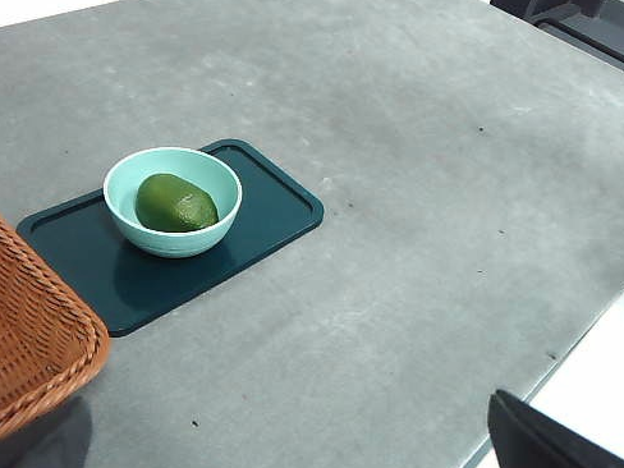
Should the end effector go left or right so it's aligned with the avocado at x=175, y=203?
left

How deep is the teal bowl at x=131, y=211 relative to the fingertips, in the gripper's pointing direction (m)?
0.42m

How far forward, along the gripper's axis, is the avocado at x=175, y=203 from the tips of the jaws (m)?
0.40m

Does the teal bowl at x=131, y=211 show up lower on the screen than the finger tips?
no

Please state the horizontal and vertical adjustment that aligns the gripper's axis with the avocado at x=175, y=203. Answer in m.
left: 0.11m; down: 0.05m

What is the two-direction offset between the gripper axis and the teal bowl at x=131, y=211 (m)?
left: 0.15m; down: 0.07m

